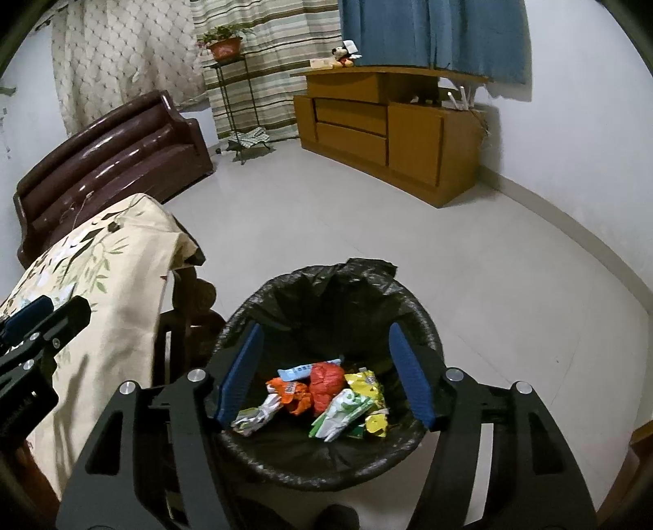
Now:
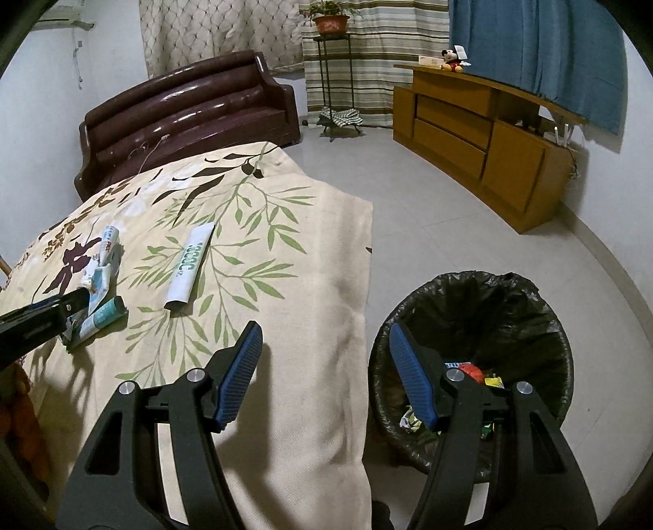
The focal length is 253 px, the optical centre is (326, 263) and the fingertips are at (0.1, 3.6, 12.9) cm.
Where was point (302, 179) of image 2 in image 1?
[128, 229]
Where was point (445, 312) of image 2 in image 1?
[280, 316]
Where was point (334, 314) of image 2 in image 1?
[113, 335]
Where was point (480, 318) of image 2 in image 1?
[329, 312]
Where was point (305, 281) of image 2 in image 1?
[101, 313]
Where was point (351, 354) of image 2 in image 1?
[131, 363]
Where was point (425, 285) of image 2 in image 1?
[254, 295]
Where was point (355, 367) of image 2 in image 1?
[136, 373]
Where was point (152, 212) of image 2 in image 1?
[51, 280]
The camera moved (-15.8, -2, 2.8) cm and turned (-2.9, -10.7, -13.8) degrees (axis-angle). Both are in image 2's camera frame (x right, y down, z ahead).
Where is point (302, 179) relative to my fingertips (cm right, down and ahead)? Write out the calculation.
Match in image 1: (128, 229)
Lens distortion: too large to triangulate
Estimated depth ≈ 25.2 cm
Right of the camera ≈ -2.5 cm
Down from the camera ≈ -8.7 cm
From the fingertips = (right, down, depth) − fingertips = (-2.5, -8.7, 25.2) − (0.1, 3.6, 12.9) = (-2.6, -12.3, 12.3) cm
Between the fingers? no
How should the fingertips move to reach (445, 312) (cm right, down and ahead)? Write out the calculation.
Match in image 1: (280, 316)
Lens distortion: too large to triangulate
Estimated depth ≈ 28.4 cm
Right of the camera ≈ 14.8 cm
Down from the camera ≈ 6.1 cm
From the fingertips = (right, down, depth) − fingertips = (14.8, 6.1, 28.4) − (0.1, 3.6, 12.9) = (14.7, 2.5, 15.5) cm
Between the fingers? no
